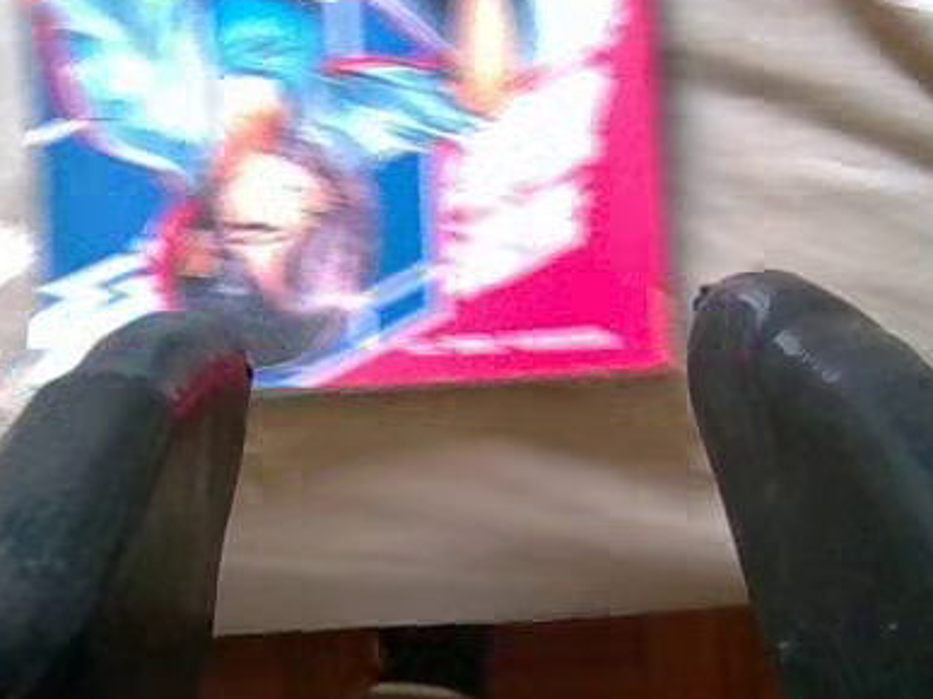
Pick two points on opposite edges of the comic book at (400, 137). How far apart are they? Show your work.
Real size ≈ 14.6 cm
Endpoints: (30, 137), (656, 137)
Size in pixels = 656 − 30 = 626 px
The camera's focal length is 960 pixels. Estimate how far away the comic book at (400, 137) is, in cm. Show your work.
Distance from the camera = focal length × real size ÷ size in pixels = 960 × 14.6 ÷ 626 = 22.4 cm
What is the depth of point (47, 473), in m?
0.062
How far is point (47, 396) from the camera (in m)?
0.070
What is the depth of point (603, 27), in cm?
21.4
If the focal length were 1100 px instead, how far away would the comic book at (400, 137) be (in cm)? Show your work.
Distance from the camera = focal length × real size ÷ size in pixels = 1100 × 14.6 ÷ 626 = 25.7 cm
